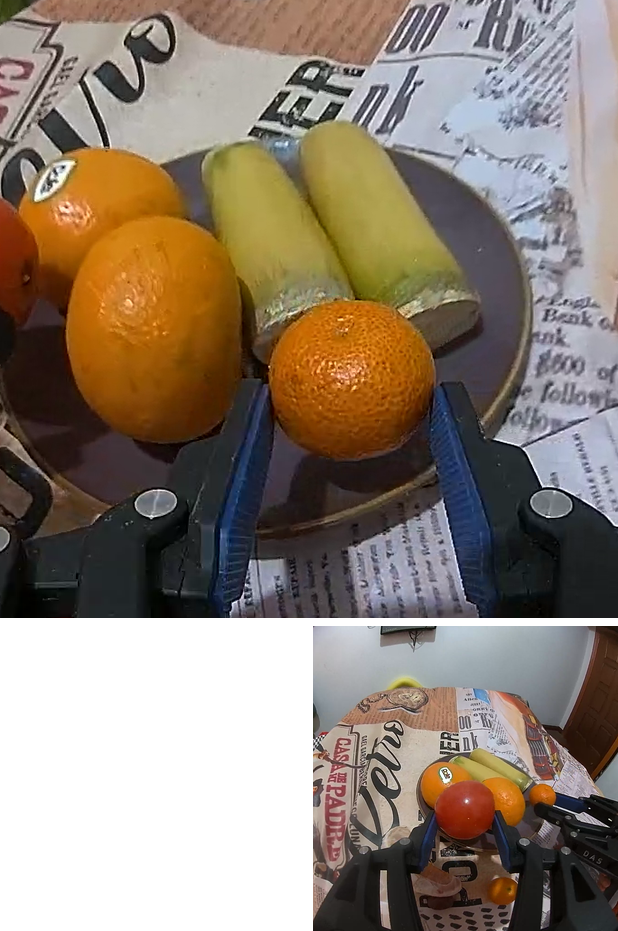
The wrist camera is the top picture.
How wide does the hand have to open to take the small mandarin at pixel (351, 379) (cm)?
Approx. 3.5 centimeters
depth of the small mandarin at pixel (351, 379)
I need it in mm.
Approx. 108 millimeters
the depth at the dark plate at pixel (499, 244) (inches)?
Approx. 7.8 inches
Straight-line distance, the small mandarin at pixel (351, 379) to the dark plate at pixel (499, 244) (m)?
Approx. 0.110 meters
